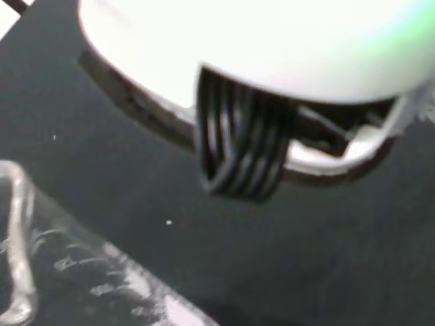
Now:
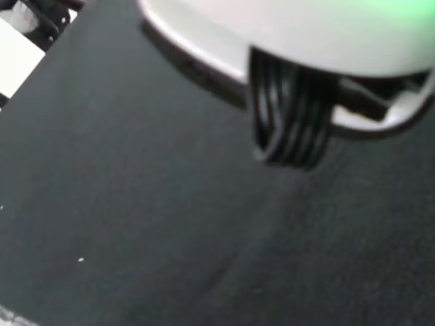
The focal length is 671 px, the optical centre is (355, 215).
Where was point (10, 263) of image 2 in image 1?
[85, 206]
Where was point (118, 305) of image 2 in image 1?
[220, 279]
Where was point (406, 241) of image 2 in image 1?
out of view
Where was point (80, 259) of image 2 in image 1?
[167, 222]
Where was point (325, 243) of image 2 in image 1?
[413, 277]
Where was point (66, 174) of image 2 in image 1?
[133, 130]
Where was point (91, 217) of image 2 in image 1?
[174, 186]
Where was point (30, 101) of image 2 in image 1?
[64, 26]
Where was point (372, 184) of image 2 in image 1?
out of view
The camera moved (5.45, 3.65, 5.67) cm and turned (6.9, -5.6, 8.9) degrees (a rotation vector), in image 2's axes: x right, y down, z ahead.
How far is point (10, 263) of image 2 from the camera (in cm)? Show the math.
In image 1: (85, 206)
Lens distortion: too large to triangulate
Depth ≈ 31.1 cm
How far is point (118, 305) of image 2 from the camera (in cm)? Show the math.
In image 1: (220, 279)
Lens distortion: small
Without the rotation = (220, 279) rotated by (-6.9, 5.6, -8.9) degrees = (303, 375)
Shift in x = 303 - 118 = 185 px
Pixels from centre = 303 - 355 = -52 px
Depth = (focal length * move right - pixels from centre * move ahead) / shift = (671 * 5.45 - (-52) * 5.67) / 185 = (3656.95 - (-294.84)) / 185 = 3951.79 / 185 = 21.4 cm
